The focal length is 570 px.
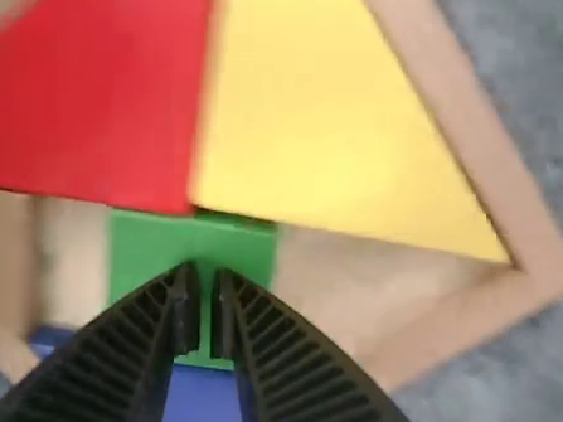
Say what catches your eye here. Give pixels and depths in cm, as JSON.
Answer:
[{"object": "green square", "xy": [190, 246], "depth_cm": 12.1}, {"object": "red triangle", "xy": [72, 95], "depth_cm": 10.7}, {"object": "yellow triangle", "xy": [323, 106], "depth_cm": 11.3}, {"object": "square wooden tray", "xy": [467, 124], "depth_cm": 11.6}]

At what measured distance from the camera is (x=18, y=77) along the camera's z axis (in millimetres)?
105

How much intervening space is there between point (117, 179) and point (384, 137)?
0.180ft

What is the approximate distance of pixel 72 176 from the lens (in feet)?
0.368

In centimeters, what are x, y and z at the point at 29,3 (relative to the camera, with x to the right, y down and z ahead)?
(-4.7, -3.8, 10.2)

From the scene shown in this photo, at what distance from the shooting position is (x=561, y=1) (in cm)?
11.9

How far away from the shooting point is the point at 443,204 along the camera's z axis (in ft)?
0.399

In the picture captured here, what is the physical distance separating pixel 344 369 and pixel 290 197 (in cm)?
3.8

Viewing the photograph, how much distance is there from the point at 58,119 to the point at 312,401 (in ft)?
0.231

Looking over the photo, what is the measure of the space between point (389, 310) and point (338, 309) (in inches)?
0.47

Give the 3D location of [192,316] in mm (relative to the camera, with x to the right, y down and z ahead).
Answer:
(-18, 21, 113)

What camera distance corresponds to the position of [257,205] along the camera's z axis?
0.389 ft

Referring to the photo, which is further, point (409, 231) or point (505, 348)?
point (505, 348)

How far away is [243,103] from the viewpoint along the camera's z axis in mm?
112

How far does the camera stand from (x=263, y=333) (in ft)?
0.338

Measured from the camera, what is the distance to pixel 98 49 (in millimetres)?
105

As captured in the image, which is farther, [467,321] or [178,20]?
[467,321]

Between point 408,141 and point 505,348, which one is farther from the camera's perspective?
point 505,348
